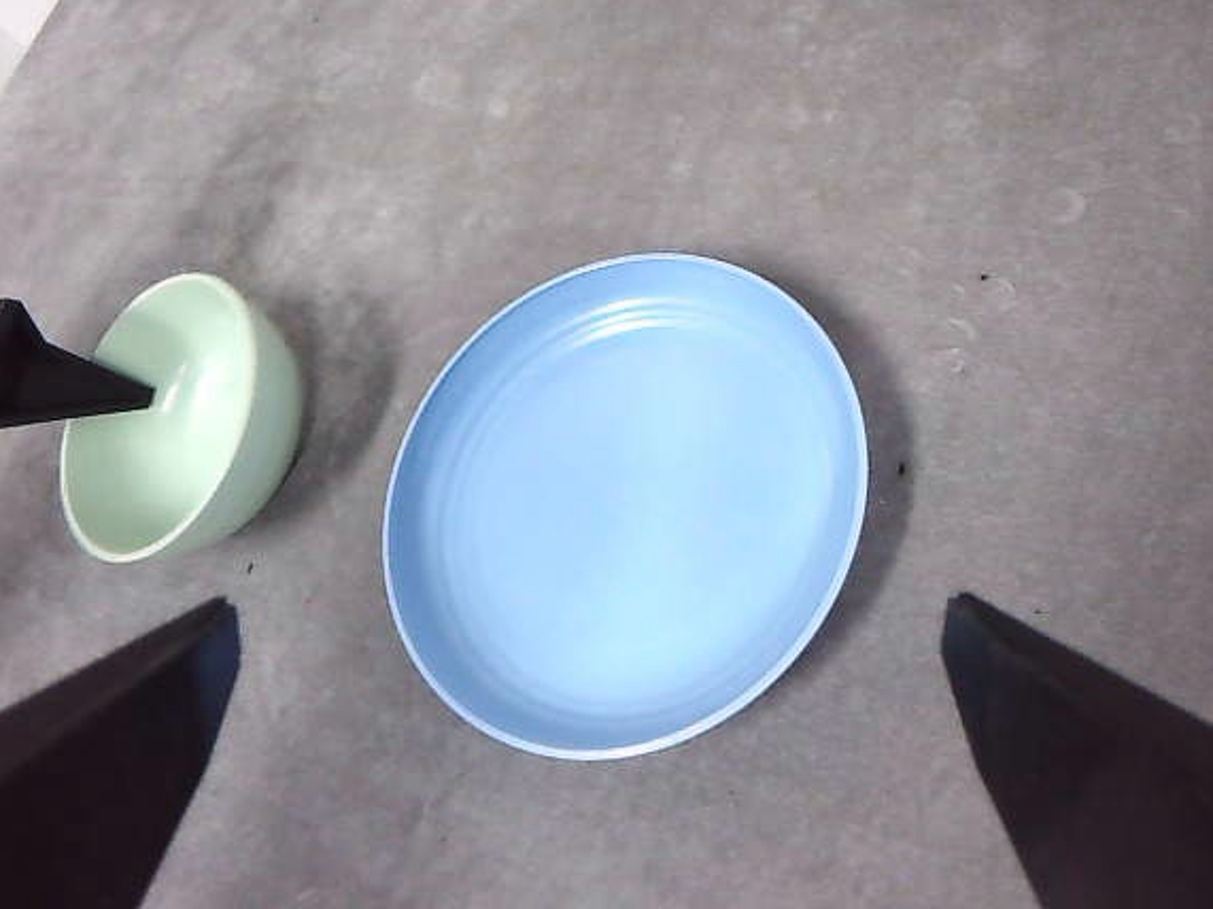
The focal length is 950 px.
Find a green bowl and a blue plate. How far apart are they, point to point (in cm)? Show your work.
Green bowl: pixel (181, 423), depth ≈ 50.1 cm
Blue plate: pixel (627, 506), depth ≈ 37.7 cm
Offset across the image ≈ 23.0 cm
Depth offset = 50.1 − 37.7 = 12.4 cm
Total distance = √(offset across the image² + depth offset²) = √(23.0² + 12.4²) = 26.1 cm
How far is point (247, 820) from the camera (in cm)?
39.7
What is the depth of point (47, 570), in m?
0.52
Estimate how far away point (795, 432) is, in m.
0.36
